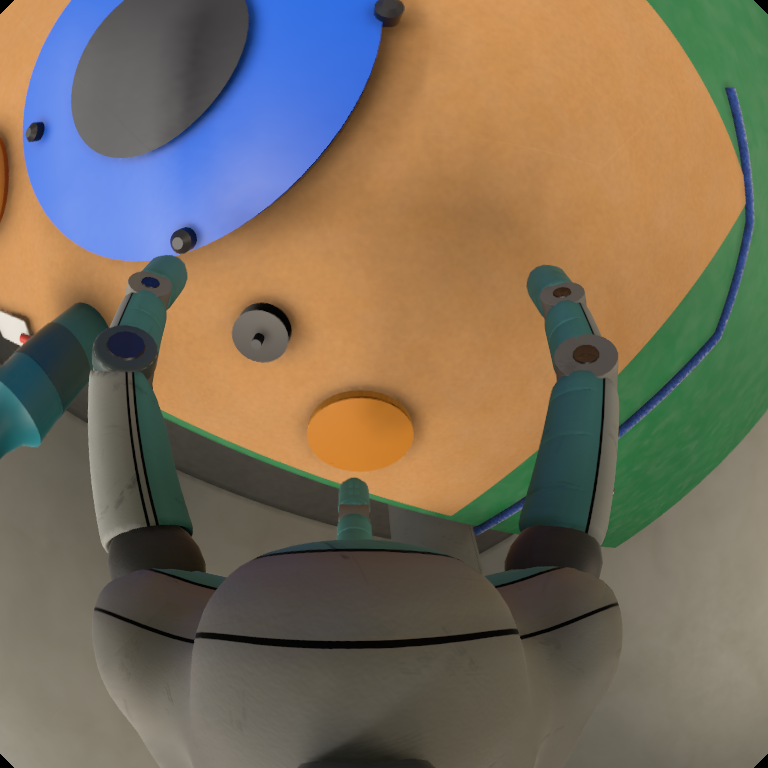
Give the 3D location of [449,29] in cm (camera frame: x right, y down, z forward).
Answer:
(4.1, -22.4, 10.9)

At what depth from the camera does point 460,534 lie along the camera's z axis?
53.6 centimetres

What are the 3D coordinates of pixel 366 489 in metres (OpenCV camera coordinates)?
(-0.012, 0.075, 0.219)

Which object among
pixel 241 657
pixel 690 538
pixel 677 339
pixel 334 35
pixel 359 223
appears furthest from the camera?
pixel 690 538

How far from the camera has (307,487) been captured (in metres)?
1.549

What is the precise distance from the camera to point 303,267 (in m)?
0.209

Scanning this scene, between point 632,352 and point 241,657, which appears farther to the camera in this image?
point 632,352

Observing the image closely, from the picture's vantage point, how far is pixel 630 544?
1330mm

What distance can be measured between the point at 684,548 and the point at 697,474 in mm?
1150

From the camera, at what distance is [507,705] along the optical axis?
0.061 feet

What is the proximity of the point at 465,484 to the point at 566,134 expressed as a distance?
1.241 feet

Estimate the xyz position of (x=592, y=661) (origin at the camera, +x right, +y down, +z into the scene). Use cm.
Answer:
(3.4, 4.5, 3.0)

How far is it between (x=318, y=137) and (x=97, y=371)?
6.17 inches

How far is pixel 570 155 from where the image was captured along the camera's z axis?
0.532 ft

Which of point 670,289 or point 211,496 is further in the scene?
point 211,496

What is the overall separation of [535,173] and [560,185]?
23 millimetres

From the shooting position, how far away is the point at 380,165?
171 mm

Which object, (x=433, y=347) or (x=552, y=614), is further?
(x=433, y=347)

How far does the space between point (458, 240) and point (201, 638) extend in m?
0.233

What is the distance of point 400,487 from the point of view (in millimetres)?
371

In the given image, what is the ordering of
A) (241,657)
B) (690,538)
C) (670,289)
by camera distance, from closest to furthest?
(241,657), (670,289), (690,538)

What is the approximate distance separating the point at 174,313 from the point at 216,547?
1.503 metres

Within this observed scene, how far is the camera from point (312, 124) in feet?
0.433
